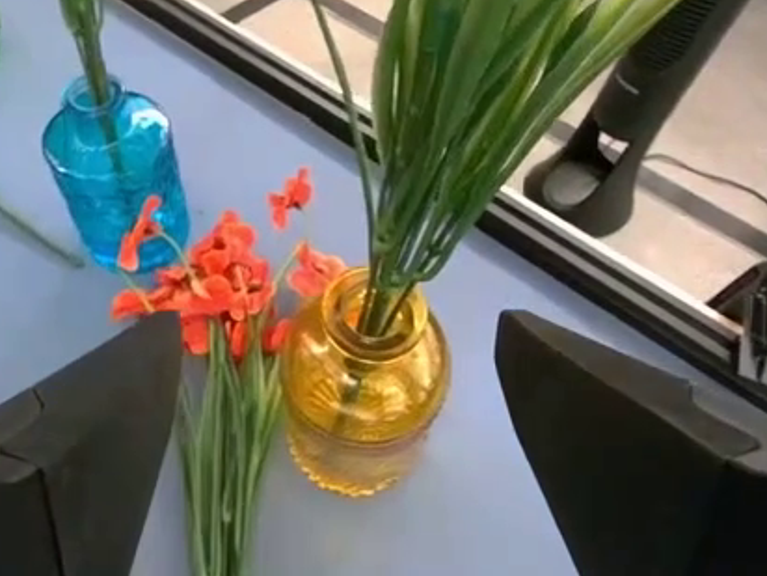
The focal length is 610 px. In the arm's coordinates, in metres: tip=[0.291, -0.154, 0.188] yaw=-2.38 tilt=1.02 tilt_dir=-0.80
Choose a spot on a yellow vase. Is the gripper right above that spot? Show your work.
Yellow vase: at (363, 383)
Where the gripper would land: (325, 553)
Offset right in the image ≈ 0.011 m
Offset up in the image ≈ 0.032 m
Image right, in the arm's axes = (cos(yaw), sin(yaw)) = (cos(-2.38), sin(-2.38)) = (-0.724, -0.690)
Image up, in the arm's axes = (-sin(yaw), cos(yaw)) = (0.690, -0.724)
Move = offset right * image right + offset up * image up = 0.011 * (-0.724, -0.690) + 0.032 * (0.690, -0.724) = (0.014, -0.031) m
Target = tip + move = (0.291, -0.154) + (0.014, -0.031) = (0.305, -0.185) m
Length of the move = sqrt(0.014^2 + (-0.031)^2) = 0.034 m
Lined up (within 0.02 m)? 0.034 >= 0.02, so no
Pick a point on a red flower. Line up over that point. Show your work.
Red flower: at (285, 200)
Where the gripper would land: (325, 553)
Offset right in the image ≈ -0.019 m
Offset up in the image ≈ 0.157 m
Image right, in the arm's axes = (cos(yaw), sin(yaw)) = (cos(-2.38), sin(-2.38)) = (-0.724, -0.690)
Image up, in the arm's axes = (-sin(yaw), cos(yaw)) = (0.690, -0.724)
Move = offset right * image right + offset up * image up = -0.019 * (-0.724, -0.690) + 0.157 * (0.690, -0.724) = (0.122, -0.101) m
Target = tip + move = (0.291, -0.154) + (0.122, -0.101) = (0.413, -0.255) m
Length of the move = sqrt(0.122^2 + (-0.101)^2) = 0.158 m
Already lined up (within 0.02 m)? 0.158 >= 0.02, so no
